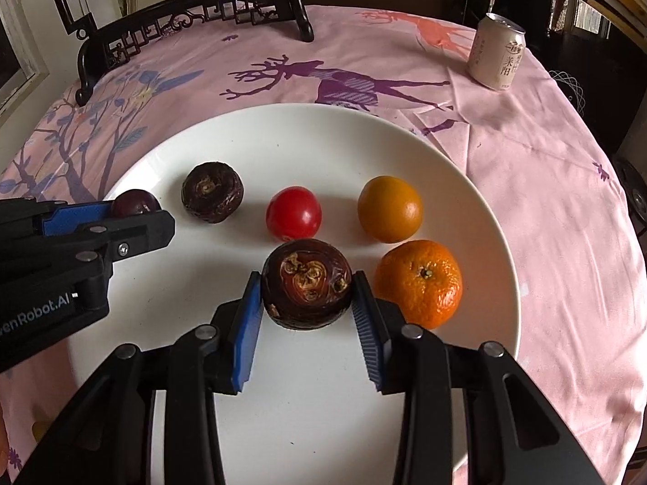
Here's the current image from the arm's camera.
Query: Is the round dark brown fruit @ (307, 276) over 3 in wide?
[A] Yes
[B] No
Result: B
Query: Across the image, toward the drink can @ (499, 46), which way does the white plate @ (309, 432) need to go? Left or right?
[A] right
[B] left
Result: A
Query: Locate the drink can @ (499, 46) first; is the round dark brown fruit @ (307, 276) on its left or right side in the image?
[A] left
[B] right
Result: A
Query: Starting at the round dark brown fruit @ (307, 276) in the picture, would you move down or up to reach the drink can @ (499, 46)?
[A] down
[B] up
Result: B
Query: Relative to where the round dark brown fruit @ (307, 276) is in the frame, is the white plate @ (309, 432) up or down?
[A] up
[B] down
Result: B
Query: Destination is the round dark brown fruit @ (307, 276). Moving the drink can @ (499, 46) there: closer to the camera or farther from the camera?
[A] farther
[B] closer
Result: B
Query: Look at the drink can @ (499, 46). Is the white plate @ (309, 432) farther from the camera than that, or closer?
[A] farther
[B] closer
Result: B
